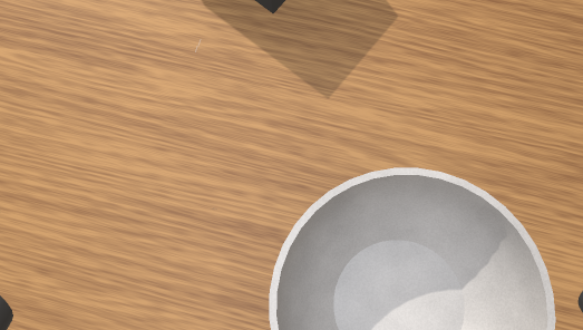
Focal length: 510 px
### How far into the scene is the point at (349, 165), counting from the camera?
9.8 in

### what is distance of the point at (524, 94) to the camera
10.0 in

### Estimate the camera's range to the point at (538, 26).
10.4 in

